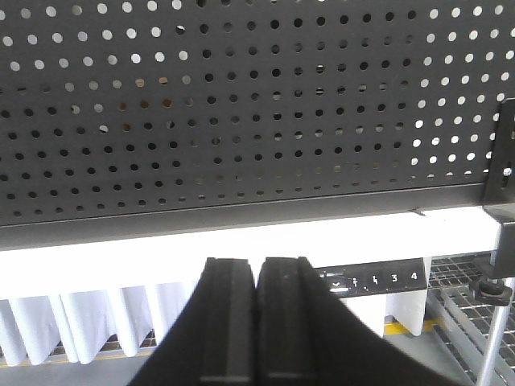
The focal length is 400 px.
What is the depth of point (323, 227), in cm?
34.5
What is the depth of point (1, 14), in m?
0.26
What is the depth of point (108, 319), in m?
1.26
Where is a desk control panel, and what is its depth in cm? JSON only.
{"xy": [378, 280], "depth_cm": 33.5}
